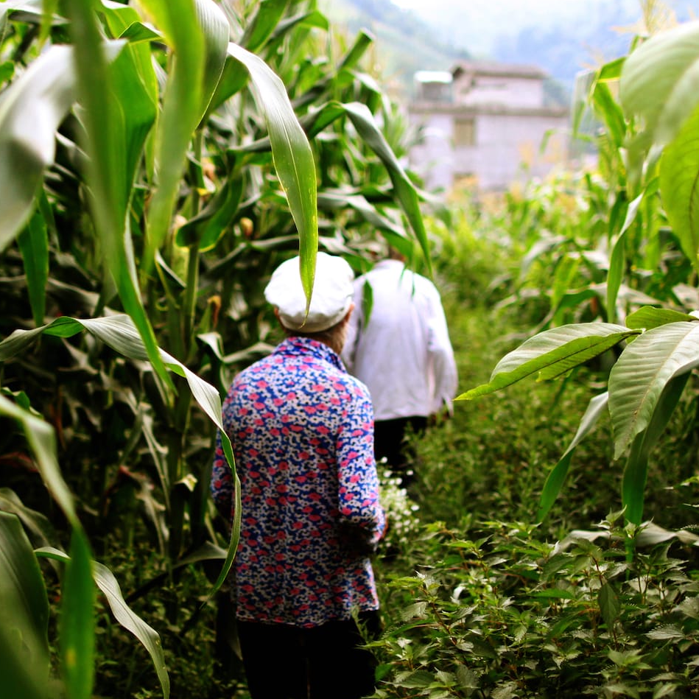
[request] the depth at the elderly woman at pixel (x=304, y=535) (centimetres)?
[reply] 307
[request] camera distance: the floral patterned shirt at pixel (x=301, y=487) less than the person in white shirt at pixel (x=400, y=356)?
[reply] Yes.
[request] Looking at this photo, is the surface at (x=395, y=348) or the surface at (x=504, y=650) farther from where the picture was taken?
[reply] surface at (x=395, y=348)
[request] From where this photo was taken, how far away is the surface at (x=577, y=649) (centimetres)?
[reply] 192
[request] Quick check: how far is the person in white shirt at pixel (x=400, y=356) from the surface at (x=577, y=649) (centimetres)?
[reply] 296
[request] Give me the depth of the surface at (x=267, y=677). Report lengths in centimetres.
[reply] 312
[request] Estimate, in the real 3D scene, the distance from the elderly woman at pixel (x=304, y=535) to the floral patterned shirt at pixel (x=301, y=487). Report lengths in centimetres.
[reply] 14
